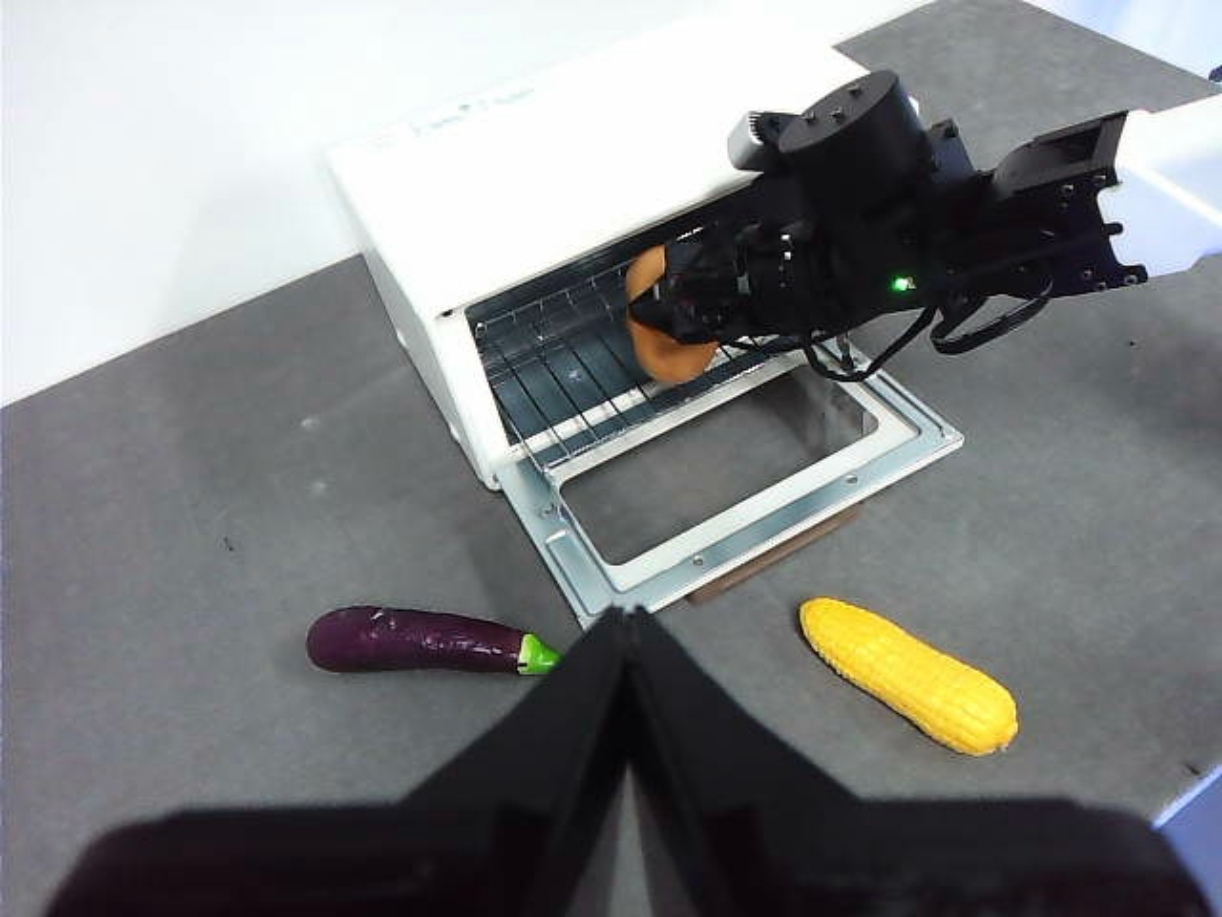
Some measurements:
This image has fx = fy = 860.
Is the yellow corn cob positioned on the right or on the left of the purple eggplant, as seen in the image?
right
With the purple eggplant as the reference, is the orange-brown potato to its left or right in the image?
right
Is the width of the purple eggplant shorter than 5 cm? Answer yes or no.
Yes
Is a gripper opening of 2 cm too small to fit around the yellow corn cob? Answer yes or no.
Yes
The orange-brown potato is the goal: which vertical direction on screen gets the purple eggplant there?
up
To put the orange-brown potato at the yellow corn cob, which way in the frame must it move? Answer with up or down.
down
